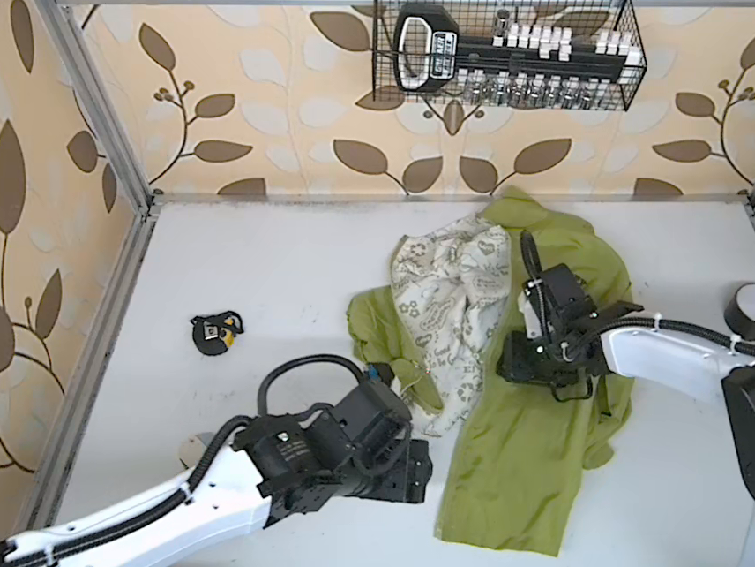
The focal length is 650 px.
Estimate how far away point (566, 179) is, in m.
1.23
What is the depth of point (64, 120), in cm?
107.6
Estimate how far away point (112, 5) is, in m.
0.97
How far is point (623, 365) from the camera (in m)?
0.68
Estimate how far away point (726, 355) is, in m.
0.56
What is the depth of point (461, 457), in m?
0.92
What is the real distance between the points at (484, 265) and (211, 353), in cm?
45.0
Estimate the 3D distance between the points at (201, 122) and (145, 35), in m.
0.17
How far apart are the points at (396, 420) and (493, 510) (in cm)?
32.1
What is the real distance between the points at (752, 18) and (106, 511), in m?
1.05
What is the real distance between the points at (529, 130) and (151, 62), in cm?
64.1
